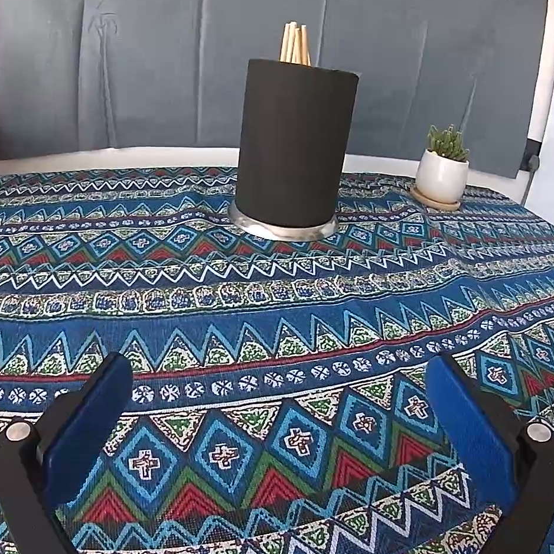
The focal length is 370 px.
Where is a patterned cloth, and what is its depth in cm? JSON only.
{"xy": [279, 479], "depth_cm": 14.1}
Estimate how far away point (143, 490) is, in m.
0.126
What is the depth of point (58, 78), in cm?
46.8
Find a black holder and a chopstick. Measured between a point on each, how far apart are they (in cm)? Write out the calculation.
Black holder: at (299, 109), depth ≈ 29.3 cm
Chopstick: at (296, 51), depth ≈ 26.6 cm
Difference in the image plane ≈ 4.4 cm
Depth difference = 29.3 - 26.6 = 2.7 cm
Distance = √(difference in the image plane² + depth difference²) = √(4.4² + 2.7²) = 5.2 cm
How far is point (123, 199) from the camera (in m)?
0.387
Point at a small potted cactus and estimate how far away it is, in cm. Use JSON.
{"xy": [440, 176], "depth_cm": 47.8}
